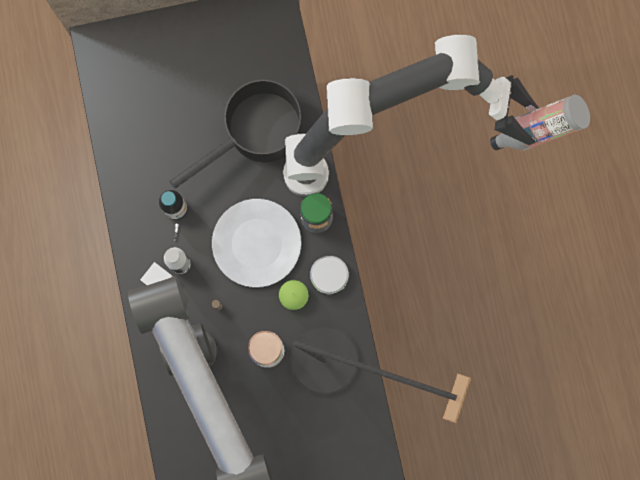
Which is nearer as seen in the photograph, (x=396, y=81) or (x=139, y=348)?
(x=396, y=81)

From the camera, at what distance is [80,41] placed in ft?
8.874

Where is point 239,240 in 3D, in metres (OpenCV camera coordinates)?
(-0.182, 0.001, 2.627)

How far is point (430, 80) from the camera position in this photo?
6.983ft

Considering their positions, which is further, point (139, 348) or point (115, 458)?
point (115, 458)

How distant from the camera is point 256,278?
2.604m

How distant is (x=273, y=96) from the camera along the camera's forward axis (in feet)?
8.783

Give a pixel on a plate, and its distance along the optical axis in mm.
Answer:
[256,242], 2626 mm

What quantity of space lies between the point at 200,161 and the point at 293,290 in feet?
1.143

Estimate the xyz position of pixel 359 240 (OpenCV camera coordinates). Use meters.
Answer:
(0.122, 0.002, 3.579)

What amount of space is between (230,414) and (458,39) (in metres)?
0.830

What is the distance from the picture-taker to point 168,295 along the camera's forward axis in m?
2.206

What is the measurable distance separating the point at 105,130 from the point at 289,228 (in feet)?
1.586

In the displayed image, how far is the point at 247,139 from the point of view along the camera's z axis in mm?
2662

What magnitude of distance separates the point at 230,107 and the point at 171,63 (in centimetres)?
19.7

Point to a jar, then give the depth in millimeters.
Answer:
(316,213), 2507 millimeters

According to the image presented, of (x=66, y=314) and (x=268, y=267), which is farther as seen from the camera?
(x=66, y=314)

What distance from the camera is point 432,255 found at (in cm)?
357.0

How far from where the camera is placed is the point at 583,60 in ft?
12.005
